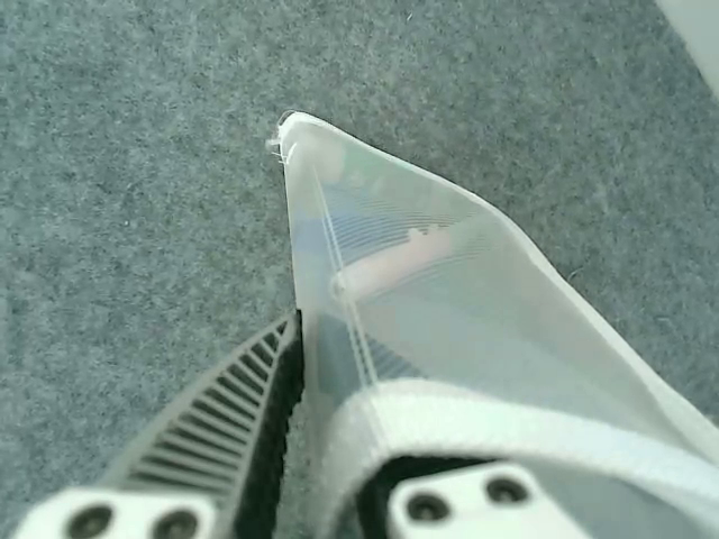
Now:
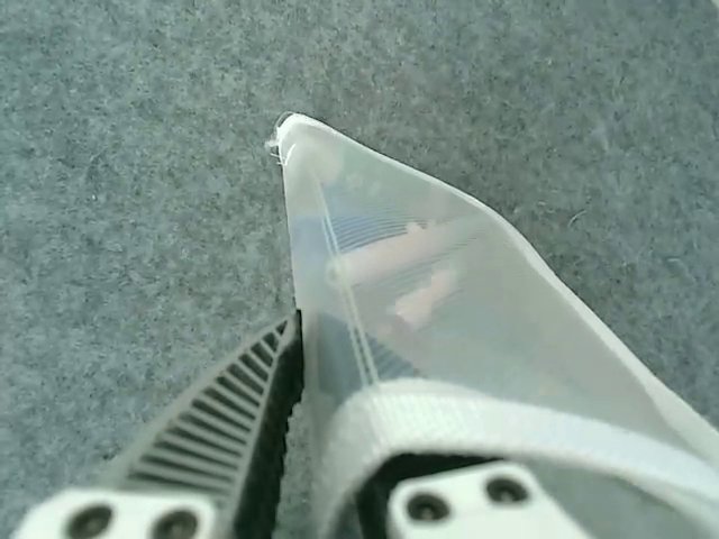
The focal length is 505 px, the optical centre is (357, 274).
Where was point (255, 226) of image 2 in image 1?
[276, 260]
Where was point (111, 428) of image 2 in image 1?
[119, 447]
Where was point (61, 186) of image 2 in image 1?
[96, 211]
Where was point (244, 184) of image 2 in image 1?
[269, 220]
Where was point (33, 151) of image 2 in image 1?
[74, 175]
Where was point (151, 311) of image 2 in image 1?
[169, 335]
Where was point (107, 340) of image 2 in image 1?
[124, 361]
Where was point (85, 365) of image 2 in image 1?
[101, 384]
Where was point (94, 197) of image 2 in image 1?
[127, 222]
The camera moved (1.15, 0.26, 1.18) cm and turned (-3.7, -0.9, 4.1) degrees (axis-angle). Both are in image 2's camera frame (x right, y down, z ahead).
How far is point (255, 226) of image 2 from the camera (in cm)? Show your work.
In image 1: (276, 260)
Lens distortion: small
Without the rotation = (276, 260) rotated by (3.7, 0.9, -4.1) degrees = (282, 233)
Parallax in x = 282 − 255 = 27 px
Pixels from centre = 282 − 357 = -75 px
Depth = (focal length × move right − pixels from centre × move ahead) ÷ parallax = (505 × 1.15 − (-75) × 1.18) ÷ 27 = (580.75 − (-88.5)) ÷ 27 = 669.25 ÷ 27 = 24.8 cm
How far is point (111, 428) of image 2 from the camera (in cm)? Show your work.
In image 1: (119, 447)
Lens distortion: small
Without the rotation = (119, 447) rotated by (3.7, 0.9, -4.1) degrees = (145, 426)
Parallax in x = 145 − 111 = 34 px
Pixels from centre = 145 − 357 = -212 px
Depth = (focal length × move right − pixels from centre × move ahead) ÷ parallax = (505 × 1.15 − (-212) × 1.18) ÷ 34 = (580.75 − (-250.16)) ÷ 34 = 830.91 ÷ 34 = 24.4 cm
